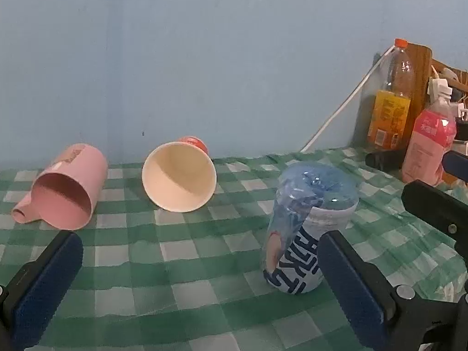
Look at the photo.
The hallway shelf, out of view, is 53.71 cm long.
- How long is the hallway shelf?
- 53.71 cm
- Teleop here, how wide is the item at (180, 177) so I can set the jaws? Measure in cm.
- around 9.1 cm
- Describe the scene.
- A table with a green and white checked cloth stands in front of a plain light blue wall. A pink mug and a cream-coloured cup lie on their sides, and a blue and white cylindrical item stands to the right between dark gripper fingers. Bottles and a wooden object are at the far right.
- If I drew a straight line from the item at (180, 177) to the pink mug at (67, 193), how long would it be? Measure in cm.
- around 15.1 cm
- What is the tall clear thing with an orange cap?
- A plastic bottle
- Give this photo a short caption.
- Cups on a checked tablecloth
